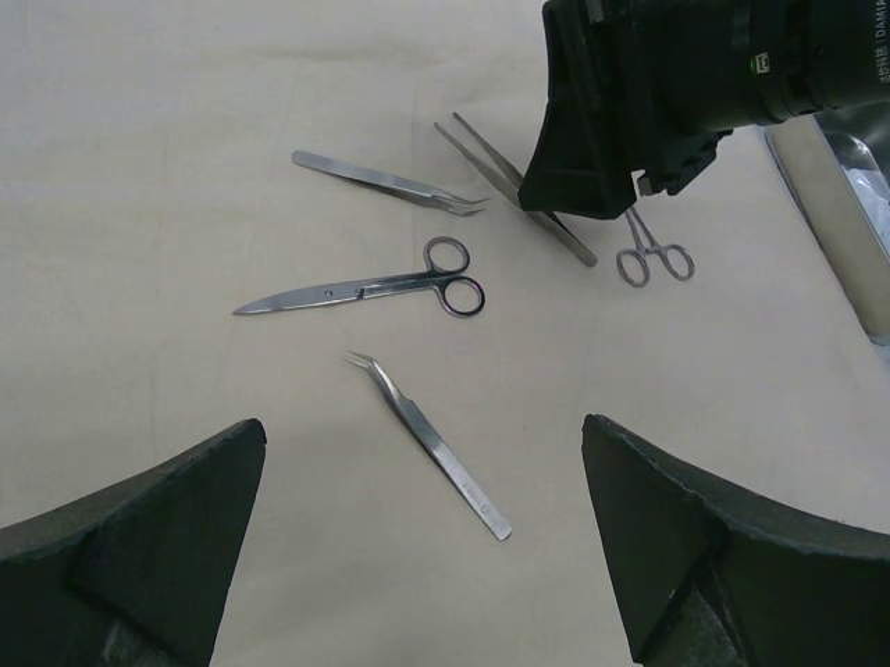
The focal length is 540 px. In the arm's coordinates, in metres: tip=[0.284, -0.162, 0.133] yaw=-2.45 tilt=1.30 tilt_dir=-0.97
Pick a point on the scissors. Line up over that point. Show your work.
Scissors: at (437, 278)
Where the gripper would land: (356, 496)
Error right in the image ~ 0.038 m
Error up in the image ~ 0.122 m
Image right, in the arm's axes = (cos(yaw), sin(yaw)) = (cos(-2.45), sin(-2.45)) = (-0.770, -0.638)
Image up, in the arm's axes = (-sin(yaw), cos(yaw)) = (0.638, -0.770)
Move = error right * image right + error up * image up = 0.038 * (-0.770, -0.638) + 0.122 * (0.638, -0.770) = (0.049, -0.118) m
New position = tip + move = (0.284, -0.162) + (0.049, -0.118) = (0.333, -0.280) m
Distance to move = sqrt(0.049**2 + (-0.118)**2) = 0.128 m
Lined up to begin with (within 0.02 m)? 0.128 >= 0.02, so no
